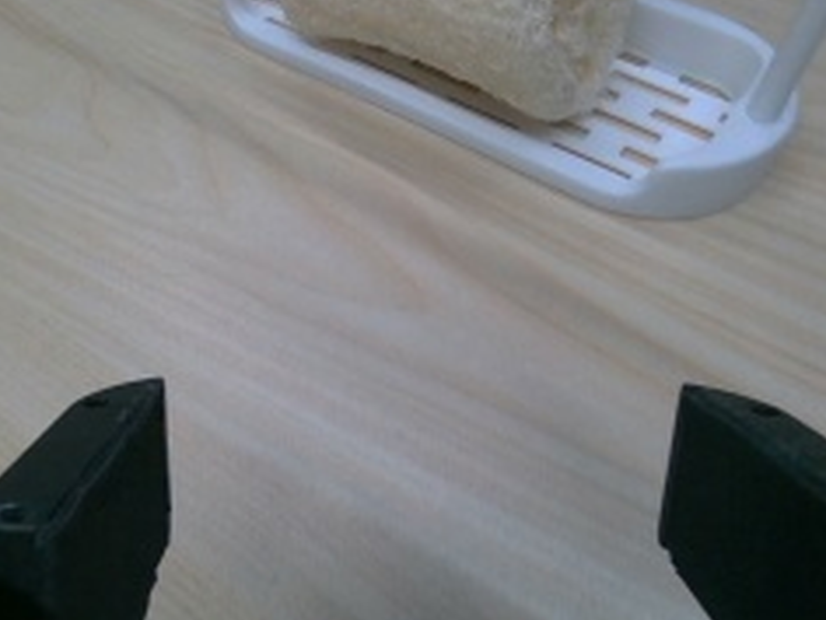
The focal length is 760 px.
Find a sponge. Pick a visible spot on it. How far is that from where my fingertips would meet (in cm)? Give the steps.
Where the fingertips would meet: pixel (401, 415), depth ≈ 11.2 cm
Sponge: pixel (509, 15), depth ≈ 16.0 cm
Forward = object depth - fingertip depth = 16.0 - 11.2 = 4.8 cm
Right of the fingertips ≈ 2.7 cm
Down from the fingertips ≈ -8.2 cm
Distance = sqrt(forward^2 + right^2 + down^2) = sqrt(4.8^2 + 2.7^2 + (-8.2)^2) = 9.9 cm
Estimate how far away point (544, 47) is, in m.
0.164
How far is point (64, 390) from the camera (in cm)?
16.2
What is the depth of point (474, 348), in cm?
16.4
